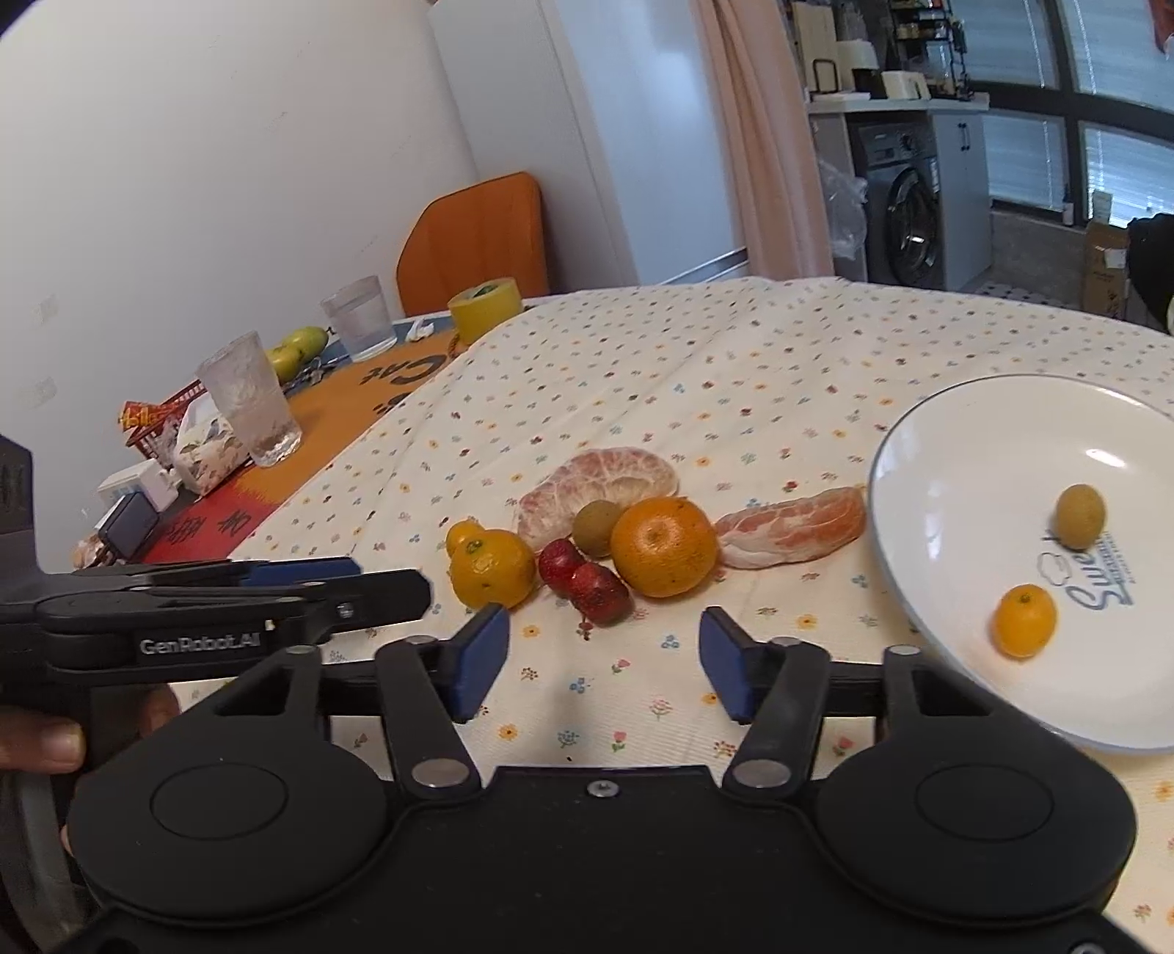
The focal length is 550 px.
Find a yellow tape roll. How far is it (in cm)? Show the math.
Position in the image: (478, 310)
Endpoints: (454, 325), (517, 286)
Span in pixels = sqrt((517 - 454)^2 + (325 - 286)^2) = 74 px
Actual span ≈ 8.0 cm
Depth = focal length * actual span / span in pixels = 550 * 8.0 / 74 = 59.5 cm
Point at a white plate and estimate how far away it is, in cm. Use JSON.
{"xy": [968, 478], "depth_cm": 21.3}
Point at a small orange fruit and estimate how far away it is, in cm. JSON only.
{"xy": [1025, 617], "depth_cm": 14.0}
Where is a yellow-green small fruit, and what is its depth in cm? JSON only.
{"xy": [1070, 521], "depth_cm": 16.8}
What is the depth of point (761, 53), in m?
0.885
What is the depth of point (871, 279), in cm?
143.9
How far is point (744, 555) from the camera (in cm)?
22.4
